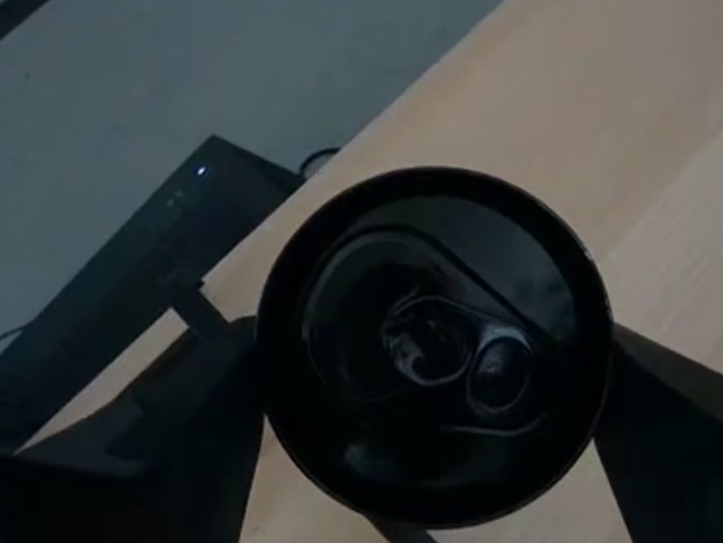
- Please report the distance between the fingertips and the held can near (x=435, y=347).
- 13 millimetres
